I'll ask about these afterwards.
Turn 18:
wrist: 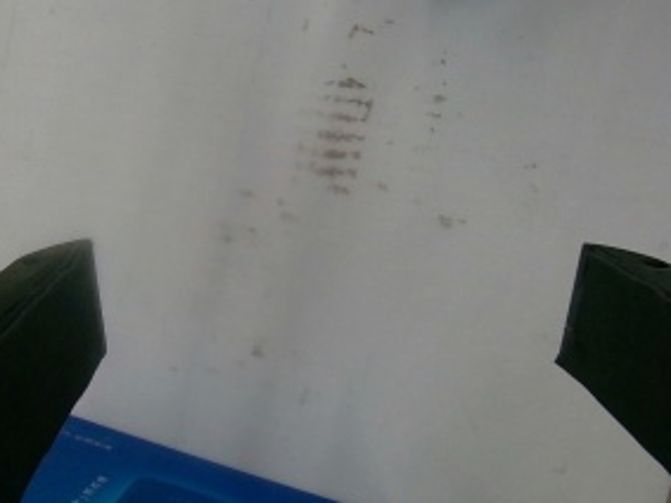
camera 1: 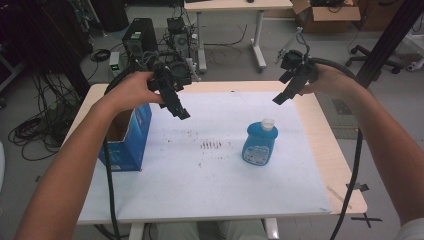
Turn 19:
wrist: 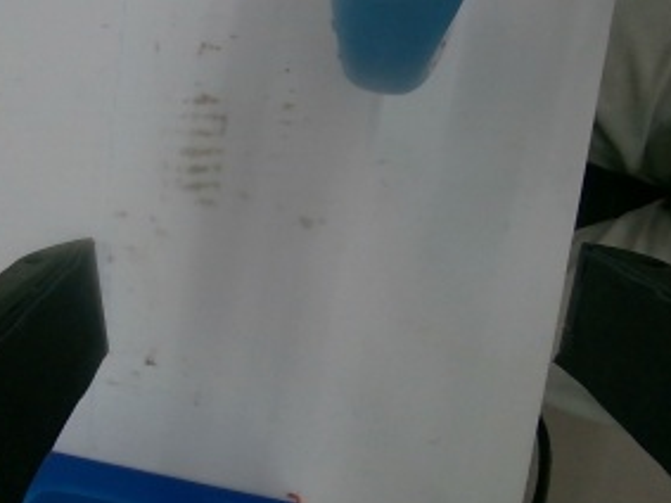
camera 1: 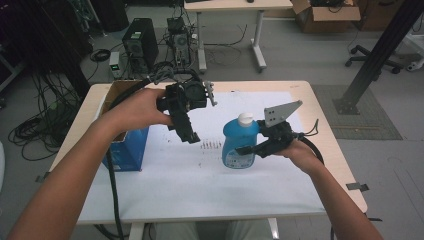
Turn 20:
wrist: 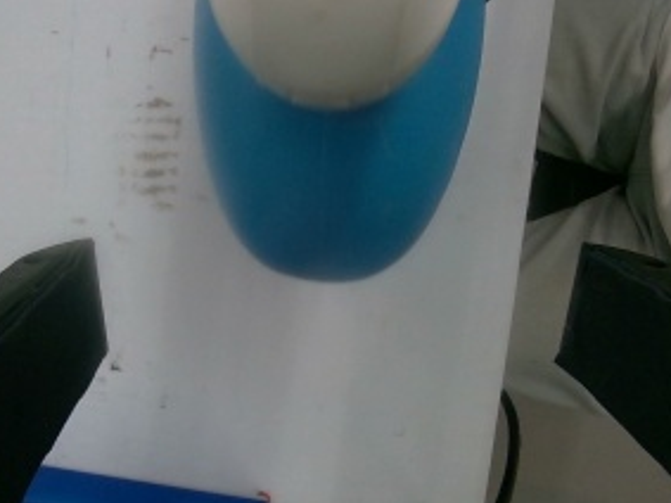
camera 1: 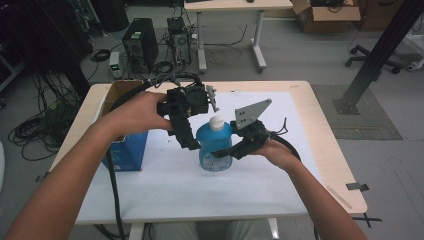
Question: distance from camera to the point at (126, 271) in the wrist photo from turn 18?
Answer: ~33.5 cm.

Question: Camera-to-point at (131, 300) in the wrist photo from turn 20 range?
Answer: ~33.5 cm.

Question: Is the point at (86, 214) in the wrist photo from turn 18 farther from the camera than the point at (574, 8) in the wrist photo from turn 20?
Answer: No.

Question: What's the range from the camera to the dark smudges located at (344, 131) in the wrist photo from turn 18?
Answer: ~32.4 cm.

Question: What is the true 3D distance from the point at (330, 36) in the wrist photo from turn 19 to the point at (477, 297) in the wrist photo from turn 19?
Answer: ~18.7 cm.

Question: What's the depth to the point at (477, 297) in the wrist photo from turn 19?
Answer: ~33.4 cm.

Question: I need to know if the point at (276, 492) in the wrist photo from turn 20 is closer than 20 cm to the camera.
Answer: No.

